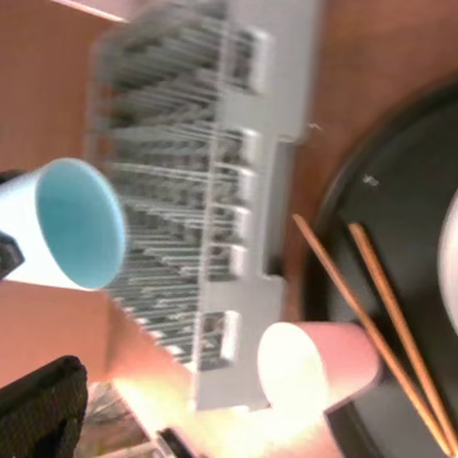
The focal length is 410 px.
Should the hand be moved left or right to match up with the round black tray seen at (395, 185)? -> right
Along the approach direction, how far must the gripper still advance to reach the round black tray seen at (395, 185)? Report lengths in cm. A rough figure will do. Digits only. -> 27
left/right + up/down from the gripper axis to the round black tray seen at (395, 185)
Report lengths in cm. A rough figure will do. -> 10 right; 4 down
